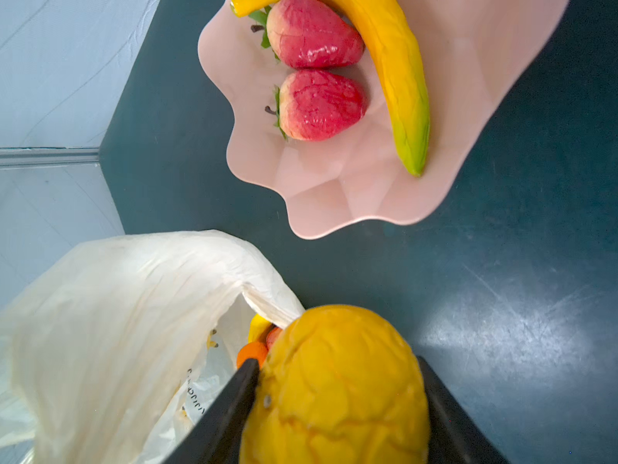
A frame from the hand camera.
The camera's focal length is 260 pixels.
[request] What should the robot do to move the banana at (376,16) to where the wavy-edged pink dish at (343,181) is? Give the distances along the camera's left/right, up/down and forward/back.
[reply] left 1.8 cm, down 8.9 cm, forward 5.4 cm
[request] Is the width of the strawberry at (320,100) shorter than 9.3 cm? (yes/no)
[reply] yes
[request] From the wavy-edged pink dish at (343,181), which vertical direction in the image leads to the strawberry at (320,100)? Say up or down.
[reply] up
